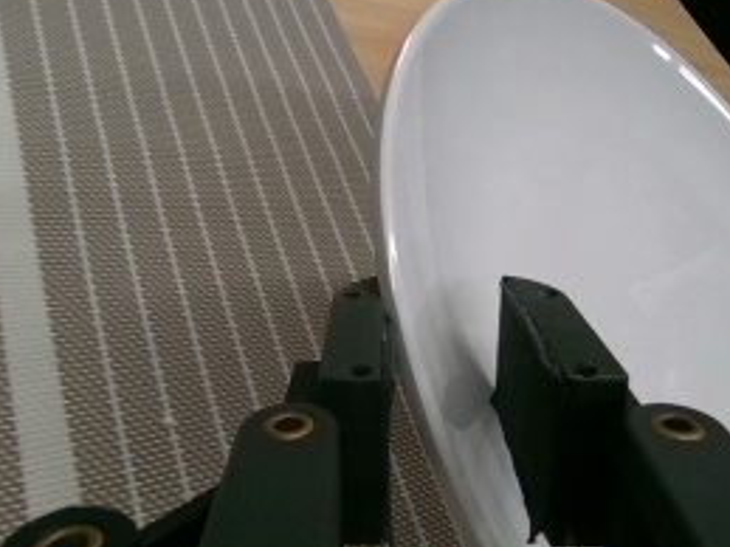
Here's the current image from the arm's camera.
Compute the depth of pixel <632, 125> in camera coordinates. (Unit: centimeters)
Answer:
19.7 cm
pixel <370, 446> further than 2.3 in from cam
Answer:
yes
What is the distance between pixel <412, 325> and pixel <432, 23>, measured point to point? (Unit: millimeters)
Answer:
80 mm
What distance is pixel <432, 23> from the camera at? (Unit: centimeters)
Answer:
13.8 cm
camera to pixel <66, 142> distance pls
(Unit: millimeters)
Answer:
202 mm
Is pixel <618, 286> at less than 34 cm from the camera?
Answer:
yes
